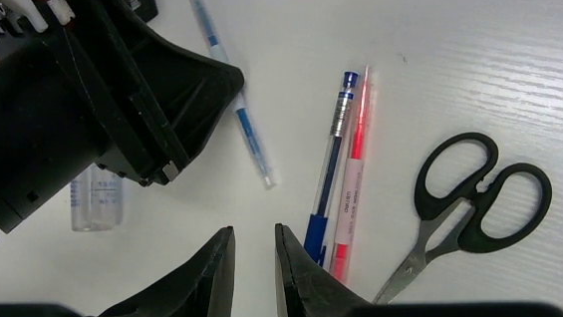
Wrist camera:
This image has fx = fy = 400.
The gripper must shift which way to line up with the scissors, left or right? Answer: right
What direction, left or right, puts the gripper in line with the red pen at <347, 217>? Answer: right
How far do I need to slide sideways to line up with the blue pen at <216, 51>, in centimetres? Round it. Count right as positive. Answer: -3
How far is it, along the gripper's heading, from the fingertips to the blue pen at <216, 51>, in centimetres? Round it. Answer: 16
